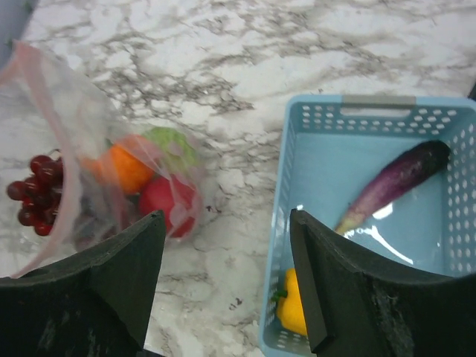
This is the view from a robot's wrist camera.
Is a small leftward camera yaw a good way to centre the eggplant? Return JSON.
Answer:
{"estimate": "no"}
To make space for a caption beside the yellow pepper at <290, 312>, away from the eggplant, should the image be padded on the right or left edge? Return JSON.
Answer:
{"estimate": "left"}
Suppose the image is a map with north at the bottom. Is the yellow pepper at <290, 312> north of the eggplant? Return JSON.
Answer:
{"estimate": "yes"}
